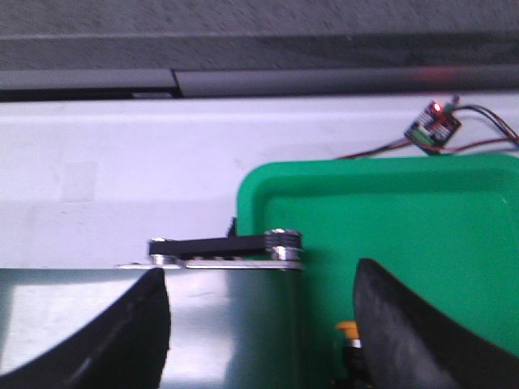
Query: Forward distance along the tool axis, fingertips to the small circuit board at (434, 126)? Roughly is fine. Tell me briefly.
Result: That'd be 278 millimeters.
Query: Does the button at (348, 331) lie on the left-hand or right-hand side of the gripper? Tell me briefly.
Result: The answer is right.
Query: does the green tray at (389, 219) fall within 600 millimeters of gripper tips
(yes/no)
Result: Yes
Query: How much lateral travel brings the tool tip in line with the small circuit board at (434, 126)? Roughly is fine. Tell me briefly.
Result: 168 millimeters to the right, approximately.
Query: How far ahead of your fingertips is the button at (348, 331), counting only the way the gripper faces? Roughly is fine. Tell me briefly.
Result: Looks like 143 millimeters.
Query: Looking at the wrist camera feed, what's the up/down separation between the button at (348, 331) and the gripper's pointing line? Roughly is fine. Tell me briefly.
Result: Go 136 millimeters down.
